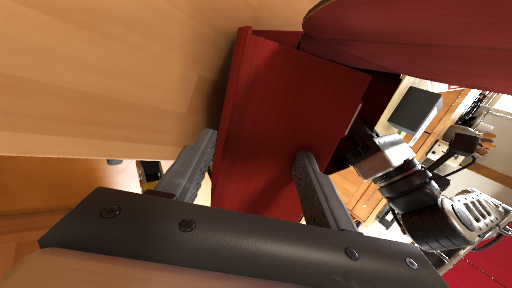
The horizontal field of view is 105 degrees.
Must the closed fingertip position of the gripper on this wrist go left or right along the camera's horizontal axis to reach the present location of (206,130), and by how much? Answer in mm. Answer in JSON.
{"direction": "left", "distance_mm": 35}

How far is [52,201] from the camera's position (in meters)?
0.960

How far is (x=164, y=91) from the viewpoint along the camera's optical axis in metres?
0.177

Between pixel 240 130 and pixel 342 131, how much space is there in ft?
0.246

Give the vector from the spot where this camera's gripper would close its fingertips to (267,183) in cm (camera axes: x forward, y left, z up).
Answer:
(1.5, -1.0, -2.8)

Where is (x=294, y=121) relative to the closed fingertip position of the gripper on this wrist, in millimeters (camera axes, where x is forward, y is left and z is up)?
(-11, -27, 22)

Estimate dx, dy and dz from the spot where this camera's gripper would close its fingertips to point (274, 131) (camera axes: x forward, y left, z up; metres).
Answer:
(-0.007, -0.013, 0.015)

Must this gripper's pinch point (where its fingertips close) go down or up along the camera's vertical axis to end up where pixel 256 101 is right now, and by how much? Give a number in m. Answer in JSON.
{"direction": "up", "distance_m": 0.035}

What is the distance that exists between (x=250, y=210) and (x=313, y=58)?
0.446ft

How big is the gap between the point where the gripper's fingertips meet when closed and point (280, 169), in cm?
2.6

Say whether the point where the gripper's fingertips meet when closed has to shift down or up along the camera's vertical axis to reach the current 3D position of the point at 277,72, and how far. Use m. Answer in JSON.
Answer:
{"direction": "up", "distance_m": 0.052}

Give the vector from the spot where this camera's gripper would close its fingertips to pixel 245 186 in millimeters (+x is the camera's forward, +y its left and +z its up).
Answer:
(17, 9, -31)

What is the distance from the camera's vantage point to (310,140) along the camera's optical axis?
5.83 inches

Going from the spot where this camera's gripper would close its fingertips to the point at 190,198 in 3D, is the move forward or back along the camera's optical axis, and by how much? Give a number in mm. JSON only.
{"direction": "back", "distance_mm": 65}

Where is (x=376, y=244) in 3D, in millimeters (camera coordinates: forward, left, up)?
(67, -41, -34)

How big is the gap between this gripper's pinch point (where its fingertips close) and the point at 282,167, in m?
0.026

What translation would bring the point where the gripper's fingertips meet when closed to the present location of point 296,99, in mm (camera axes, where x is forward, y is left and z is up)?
(-18, -27, 36)

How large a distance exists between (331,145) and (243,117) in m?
0.070

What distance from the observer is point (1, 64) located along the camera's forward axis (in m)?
0.116

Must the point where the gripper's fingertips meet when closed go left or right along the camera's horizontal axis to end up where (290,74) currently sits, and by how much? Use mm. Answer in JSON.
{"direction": "right", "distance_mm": 22}
